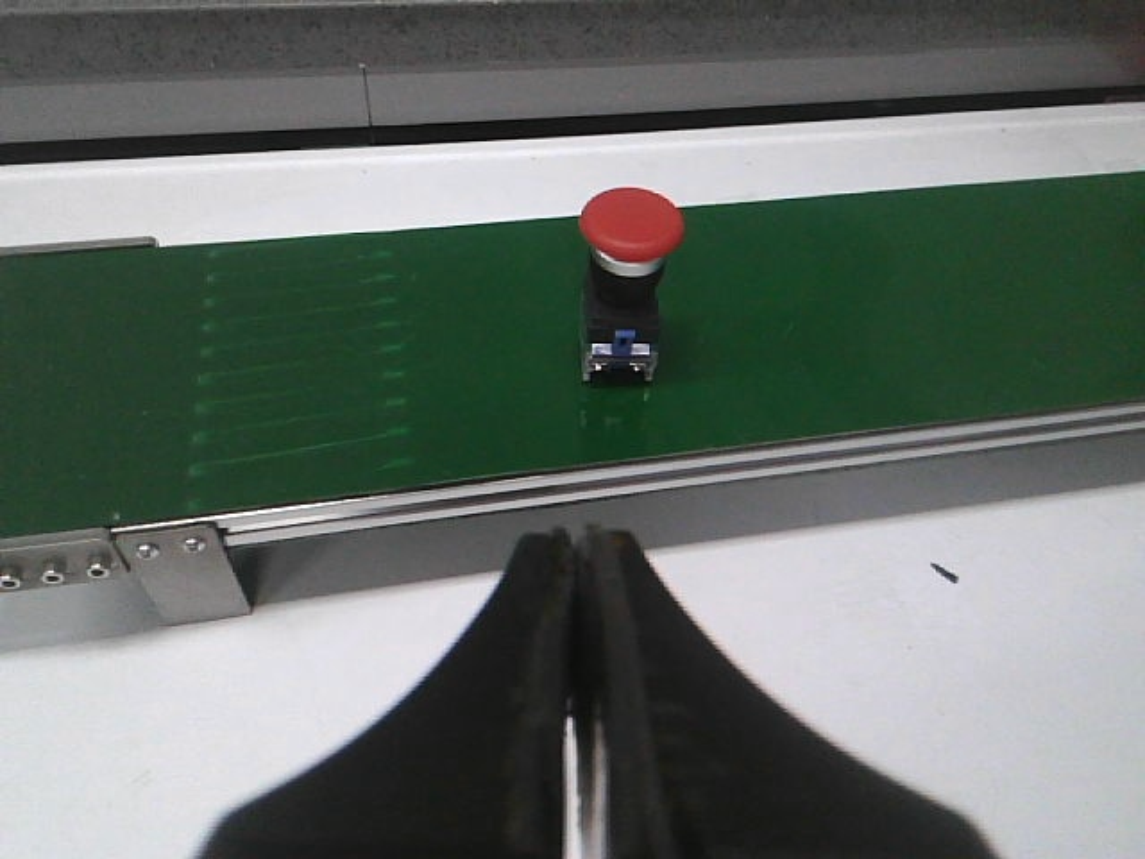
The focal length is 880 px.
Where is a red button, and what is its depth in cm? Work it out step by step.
Pixel: (634, 224)
Opposite edges: (580, 225), (682, 225)
Size in pixels = 682 − 580 = 102 px
Actual size ≈ 3.6 cm
Depth = focal length × actual size / size in pixels = 880 × 3.6 / 102 = 31.1 cm
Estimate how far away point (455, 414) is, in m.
0.348
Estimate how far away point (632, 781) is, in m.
0.064
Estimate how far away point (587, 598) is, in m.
0.103
